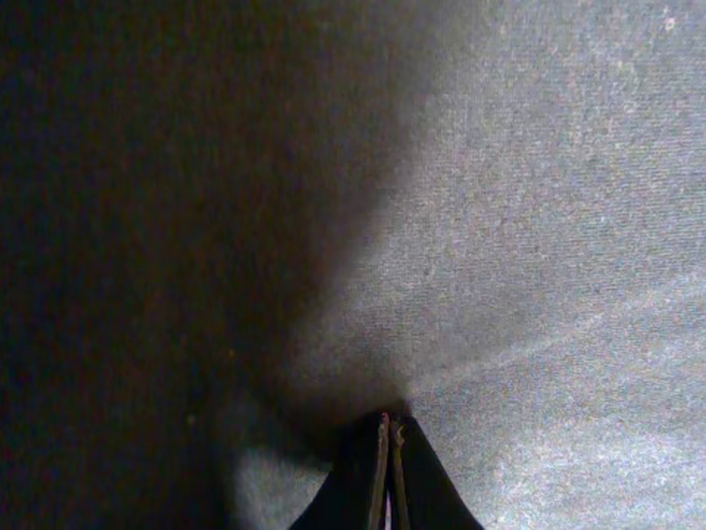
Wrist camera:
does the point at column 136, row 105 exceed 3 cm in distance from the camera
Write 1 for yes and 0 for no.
1
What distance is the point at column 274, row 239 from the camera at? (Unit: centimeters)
Around 7.5 cm
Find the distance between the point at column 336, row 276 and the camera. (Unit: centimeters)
Around 7.9 cm
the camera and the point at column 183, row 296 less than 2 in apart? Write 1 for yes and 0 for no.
0
